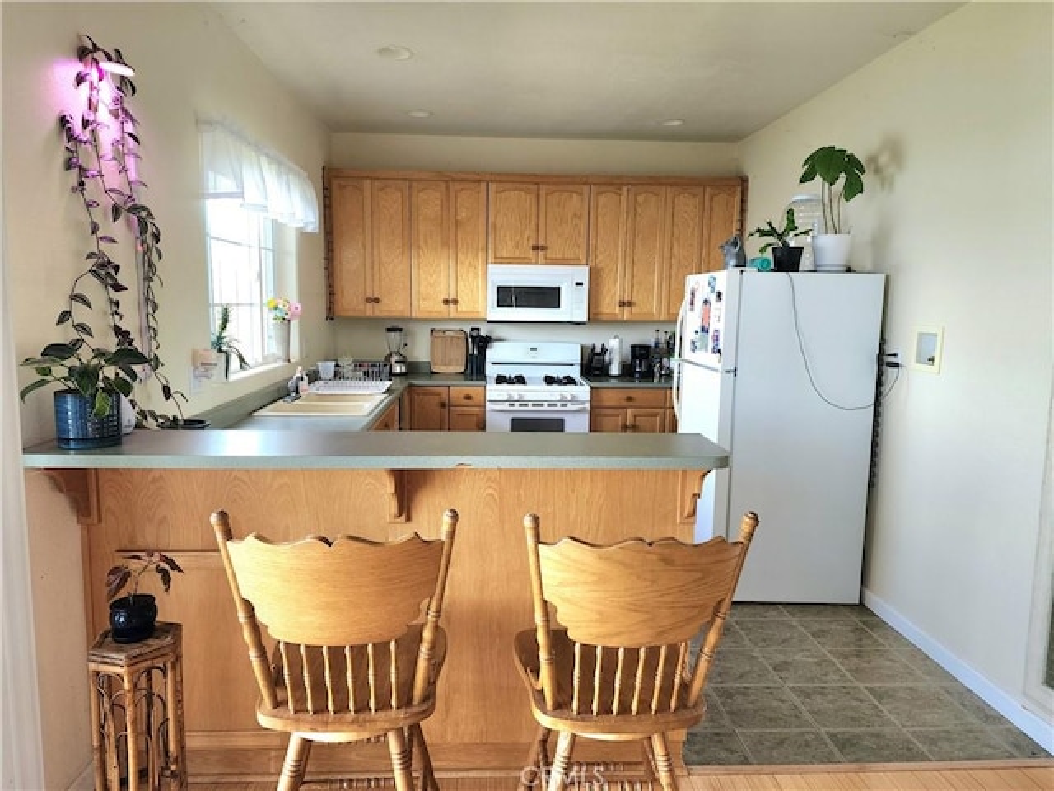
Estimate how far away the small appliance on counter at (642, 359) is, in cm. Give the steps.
Edge pixels: (640, 343), (641, 379)
True span ≈ 26.6 cm
Apparent span = √((641 - 640)² + (379 - 343)²) = 36 px
Focal length ≈ 700 px
Depth = focal length × true span / apparent span = 700 × 26.6 / 36 = 517.2 cm
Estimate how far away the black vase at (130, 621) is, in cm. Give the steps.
Edge pixels: (133, 593), (133, 643)
True span ≈ 11.9 cm
Apparent span = 643 - 593 = 50 px
Depth = focal length × true span / apparent span = 700 × 11.9 / 50 = 166.6 cm
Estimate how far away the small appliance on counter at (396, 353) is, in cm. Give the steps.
Edge pixels: (396, 325), (396, 376)
True span ≈ 37.2 cm
Apparent span = 376 - 325 = 51 px
Depth = focal length × true span / apparent span = 700 × 37.2 / 51 = 510.6 cm
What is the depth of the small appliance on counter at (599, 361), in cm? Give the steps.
Edge pixels: (602, 342), (600, 376)
True span ≈ 25.6 cm
Apparent span = √((602 - 600)² + (376 - 342)²) = 34 px
Depth = focal length × true span / apparent span = 700 × 25.6 / 34 = 527.1 cm
